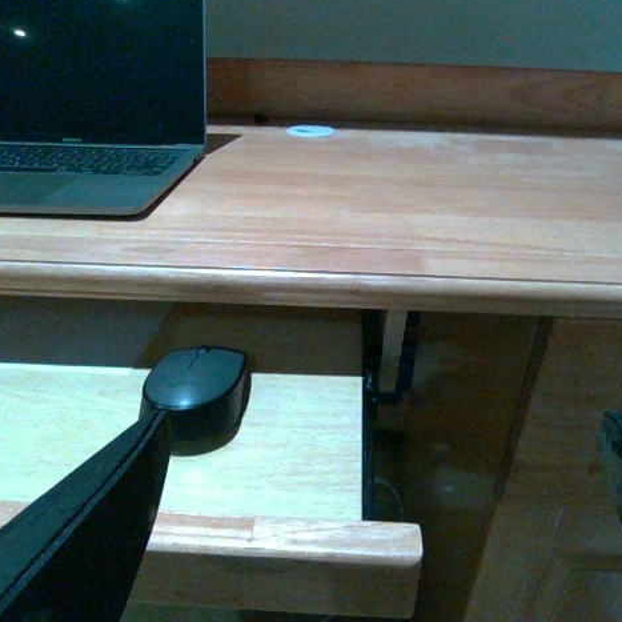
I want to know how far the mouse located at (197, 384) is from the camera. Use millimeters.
287 mm
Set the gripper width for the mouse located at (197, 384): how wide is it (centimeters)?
5.7 cm
